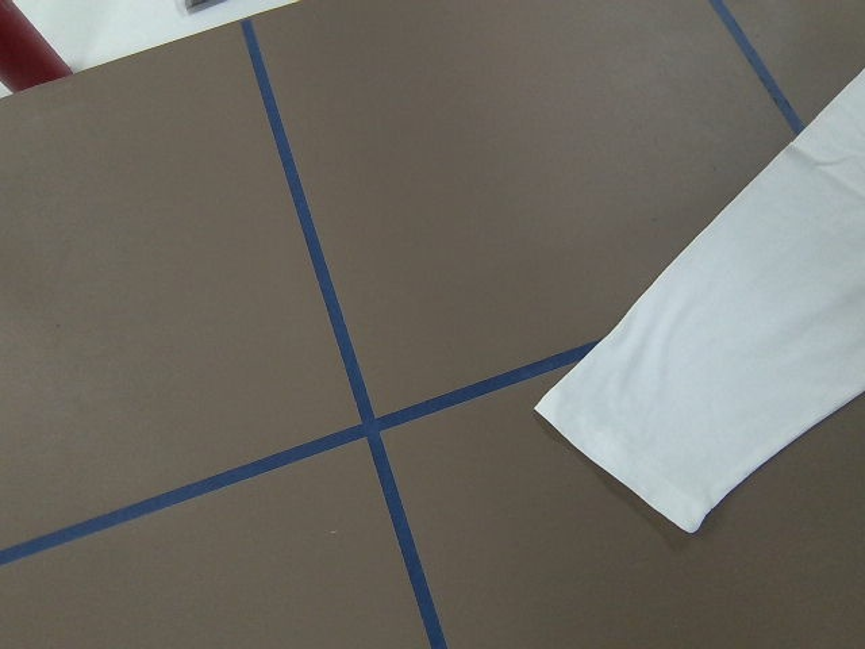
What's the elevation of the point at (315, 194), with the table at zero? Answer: 0.0 cm
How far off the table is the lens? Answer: 44.8 cm
